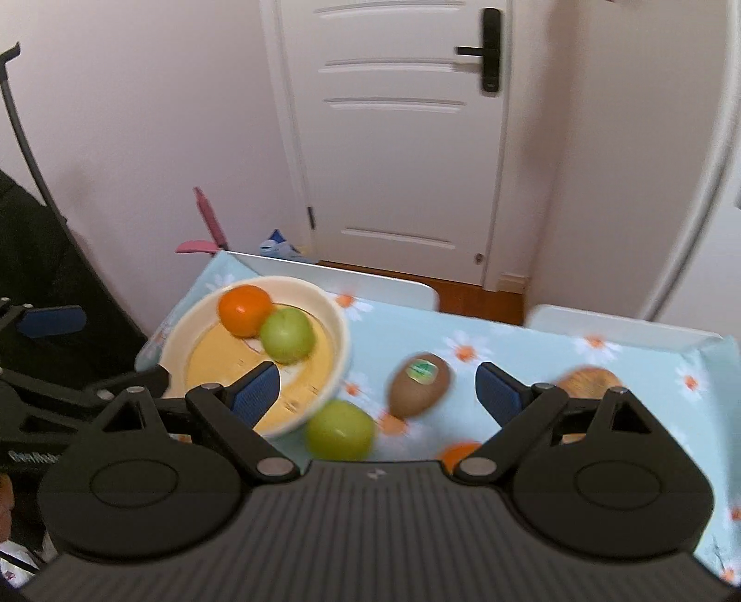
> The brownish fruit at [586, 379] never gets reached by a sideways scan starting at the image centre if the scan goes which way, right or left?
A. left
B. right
A. left
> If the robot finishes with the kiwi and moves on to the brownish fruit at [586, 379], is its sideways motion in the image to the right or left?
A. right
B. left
A. right
